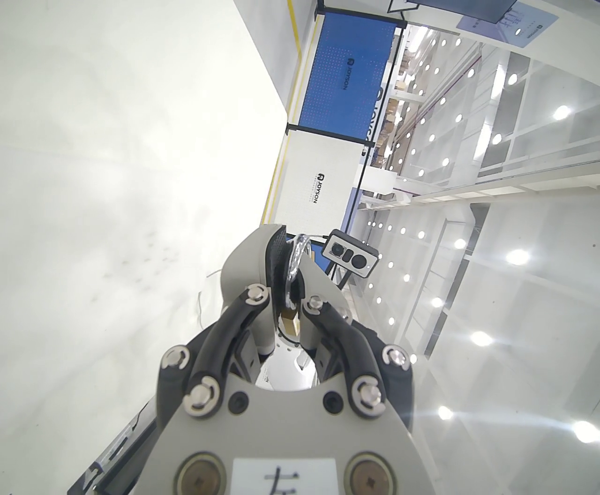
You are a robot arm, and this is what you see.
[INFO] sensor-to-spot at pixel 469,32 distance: 2.32 metres
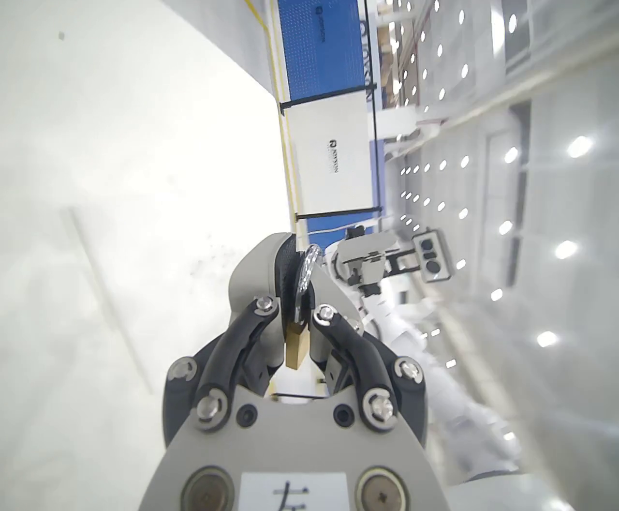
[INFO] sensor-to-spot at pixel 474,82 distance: 4.50 metres
